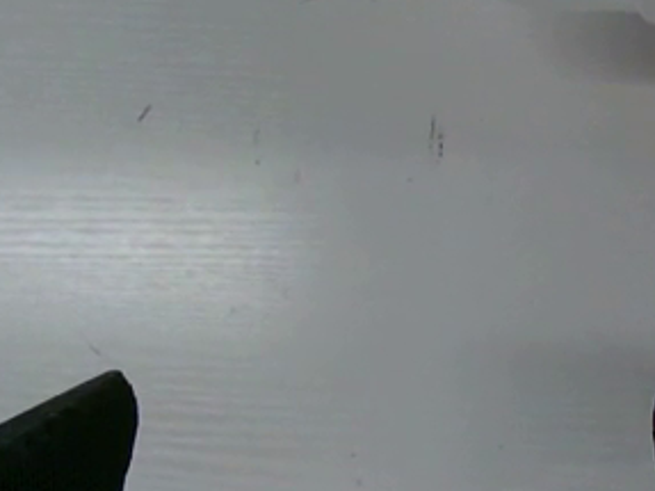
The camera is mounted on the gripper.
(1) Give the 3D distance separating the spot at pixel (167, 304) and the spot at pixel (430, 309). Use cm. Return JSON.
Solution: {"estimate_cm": 11}
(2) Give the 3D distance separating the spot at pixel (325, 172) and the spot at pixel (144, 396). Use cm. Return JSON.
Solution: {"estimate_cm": 12}
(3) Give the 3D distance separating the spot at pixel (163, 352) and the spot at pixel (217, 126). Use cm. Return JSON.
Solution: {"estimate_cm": 9}
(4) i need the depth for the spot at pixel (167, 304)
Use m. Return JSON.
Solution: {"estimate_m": 0.37}
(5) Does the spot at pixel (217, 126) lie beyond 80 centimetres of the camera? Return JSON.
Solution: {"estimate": false}
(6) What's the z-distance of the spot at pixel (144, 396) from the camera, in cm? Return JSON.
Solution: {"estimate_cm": 37}
